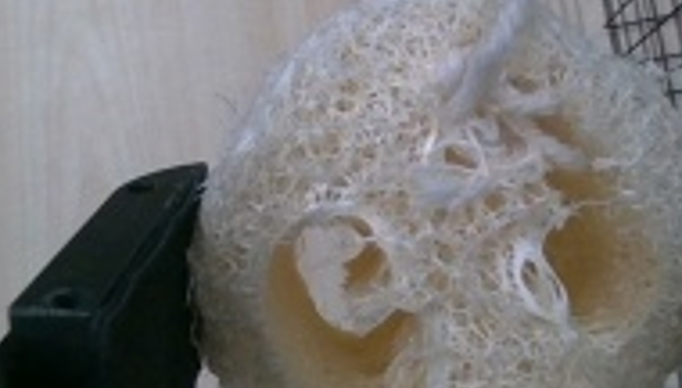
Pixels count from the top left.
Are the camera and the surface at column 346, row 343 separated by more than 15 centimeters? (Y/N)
N
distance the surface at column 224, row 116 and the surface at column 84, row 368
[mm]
Close to 195 millimeters.
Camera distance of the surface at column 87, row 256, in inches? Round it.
The depth is 3 inches.
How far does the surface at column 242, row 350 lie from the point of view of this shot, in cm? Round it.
Its depth is about 8 centimeters.
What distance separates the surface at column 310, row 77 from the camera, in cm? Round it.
Close to 7 centimeters.
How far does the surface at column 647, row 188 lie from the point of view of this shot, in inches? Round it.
The depth is 3 inches.
